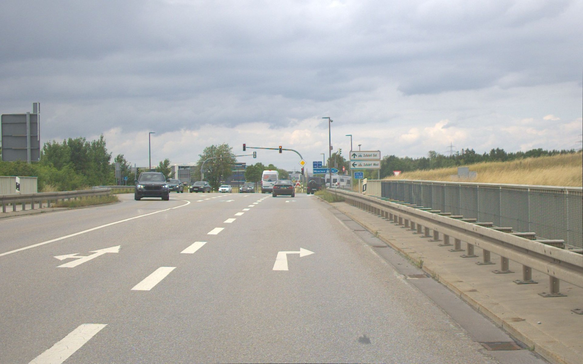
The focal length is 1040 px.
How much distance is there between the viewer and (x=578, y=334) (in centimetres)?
934

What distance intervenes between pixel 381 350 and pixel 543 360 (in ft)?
4.55

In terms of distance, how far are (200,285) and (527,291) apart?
4419 mm

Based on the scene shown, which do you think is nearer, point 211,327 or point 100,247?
point 211,327

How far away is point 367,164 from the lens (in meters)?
57.7

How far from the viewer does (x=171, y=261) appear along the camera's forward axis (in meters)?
18.1

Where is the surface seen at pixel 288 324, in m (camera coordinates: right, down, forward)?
(-0.01, 1.49, 10.63)

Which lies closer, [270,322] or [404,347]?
[404,347]

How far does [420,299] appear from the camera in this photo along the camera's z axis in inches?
500

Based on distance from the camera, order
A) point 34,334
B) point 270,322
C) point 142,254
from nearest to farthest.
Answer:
1. point 34,334
2. point 270,322
3. point 142,254

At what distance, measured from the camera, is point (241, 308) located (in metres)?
11.8

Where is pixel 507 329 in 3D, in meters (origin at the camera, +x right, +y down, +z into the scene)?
(2.09, 1.44, 9.98)

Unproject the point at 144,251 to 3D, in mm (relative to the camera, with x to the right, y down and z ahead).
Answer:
(-2872, 1437, 20566)

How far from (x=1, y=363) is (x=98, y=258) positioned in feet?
34.5

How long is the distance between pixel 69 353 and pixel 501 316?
4441 millimetres

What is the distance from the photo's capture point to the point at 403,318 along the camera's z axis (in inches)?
432

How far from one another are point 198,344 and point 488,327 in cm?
298

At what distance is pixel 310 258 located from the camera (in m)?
18.9

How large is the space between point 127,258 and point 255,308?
7.59 meters

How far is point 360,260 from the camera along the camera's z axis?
18516mm

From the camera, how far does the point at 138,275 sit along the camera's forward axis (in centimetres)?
1540

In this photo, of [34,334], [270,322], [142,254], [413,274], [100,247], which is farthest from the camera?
[100,247]
